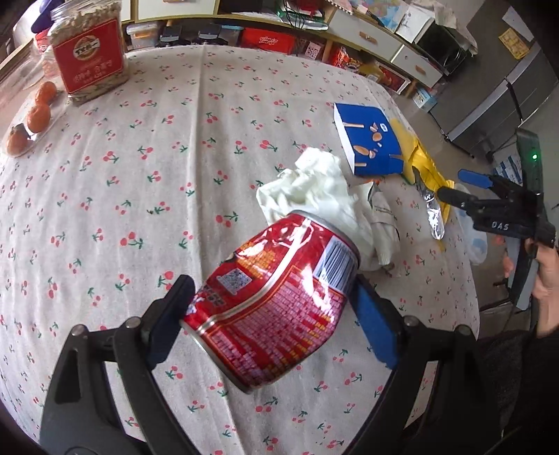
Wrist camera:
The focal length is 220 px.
**Question:** Which of the yellow wrapper near 422,165 and the dented red can near 272,297 is the camera farther from?
**Answer:** the yellow wrapper

**Question:** Can you tell me whether the cherry-print tablecloth near 139,182 or the blue snack box near 370,143 is closer to the camera?
**Answer:** the cherry-print tablecloth

**Question:** Measure the straight-line distance from the dented red can near 272,297 to the cherry-print tablecloth near 139,182.
**Answer:** 5.7 inches

**Question:** Looking at this photo, what's the depth of the white printed bag near 382,228?
**Answer:** 6.5 inches

